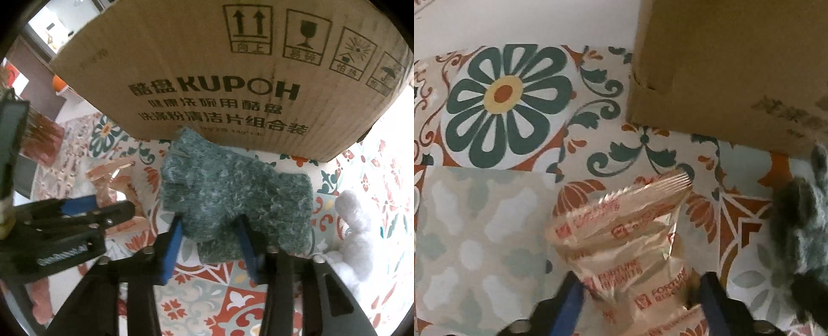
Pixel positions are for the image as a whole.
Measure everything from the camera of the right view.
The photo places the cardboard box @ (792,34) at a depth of 5.7 cm.
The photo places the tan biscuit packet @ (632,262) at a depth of 9.8 cm.
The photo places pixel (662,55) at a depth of 8.4 cm.
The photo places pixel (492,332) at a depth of 11.3 cm.
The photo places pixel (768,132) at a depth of 12.3 cm.
